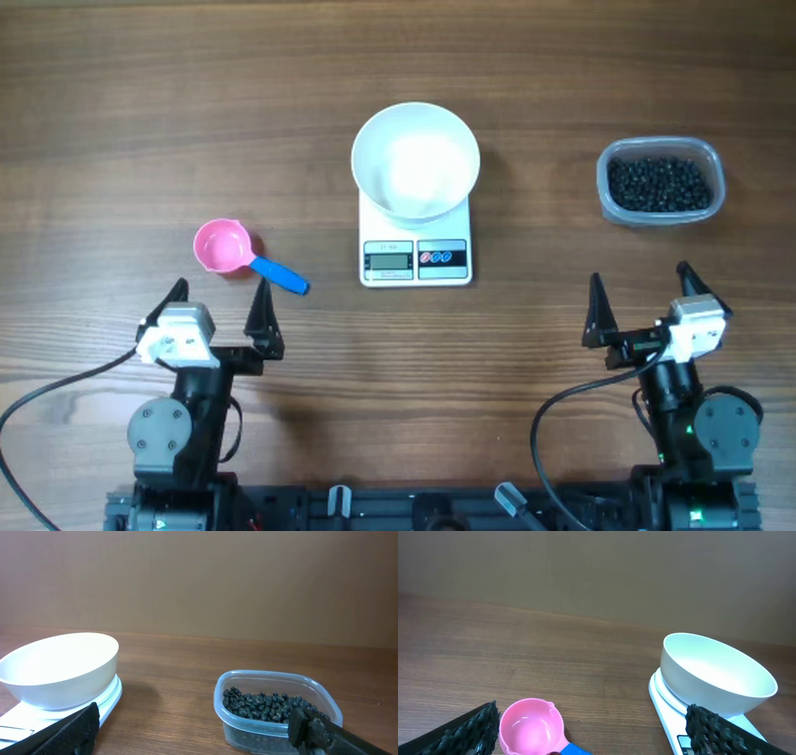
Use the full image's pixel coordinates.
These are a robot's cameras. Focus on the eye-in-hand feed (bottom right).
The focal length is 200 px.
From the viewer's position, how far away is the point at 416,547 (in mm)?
500

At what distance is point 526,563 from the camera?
1.757 ft

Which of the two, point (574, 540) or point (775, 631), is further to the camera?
point (775, 631)

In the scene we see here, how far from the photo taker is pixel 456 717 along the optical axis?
0.866 feet

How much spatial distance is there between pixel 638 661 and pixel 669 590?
265mm

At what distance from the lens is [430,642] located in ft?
1.27

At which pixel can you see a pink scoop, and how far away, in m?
(530, 727), 0.260 m

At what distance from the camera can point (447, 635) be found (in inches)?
16.24

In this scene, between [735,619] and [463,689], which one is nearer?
[463,689]

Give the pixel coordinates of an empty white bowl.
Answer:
[715, 671]

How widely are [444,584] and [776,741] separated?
2.680 feet

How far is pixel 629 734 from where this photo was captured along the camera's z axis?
0.29 metres

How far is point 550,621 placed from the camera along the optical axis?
0.55m

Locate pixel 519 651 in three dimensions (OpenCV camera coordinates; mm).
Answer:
(-159, 16, 414)

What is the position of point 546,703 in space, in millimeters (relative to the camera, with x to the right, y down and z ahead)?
(-67, 79, 264)

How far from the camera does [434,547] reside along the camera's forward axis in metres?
0.50

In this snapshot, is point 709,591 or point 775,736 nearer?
point 775,736

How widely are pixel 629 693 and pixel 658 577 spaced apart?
1.201 ft

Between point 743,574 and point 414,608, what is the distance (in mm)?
881
